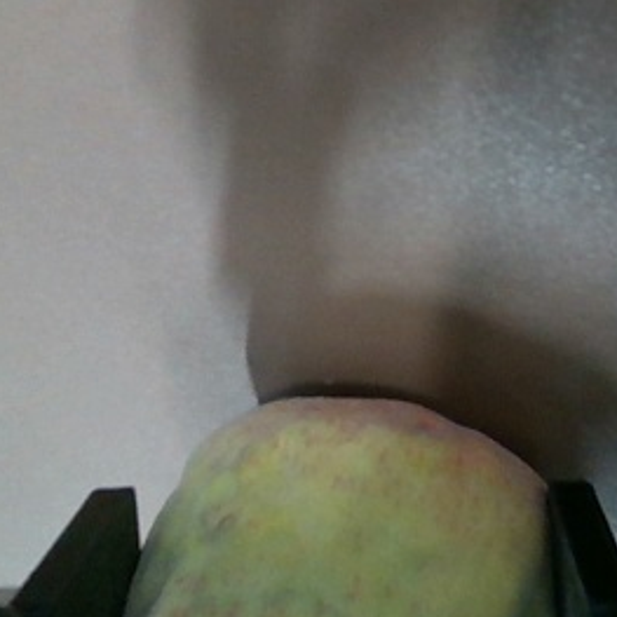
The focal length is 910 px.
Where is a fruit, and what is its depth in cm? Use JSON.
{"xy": [343, 578], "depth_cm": 12.3}
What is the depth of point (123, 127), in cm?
14.4
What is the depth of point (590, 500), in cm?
14.4
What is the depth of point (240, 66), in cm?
12.7
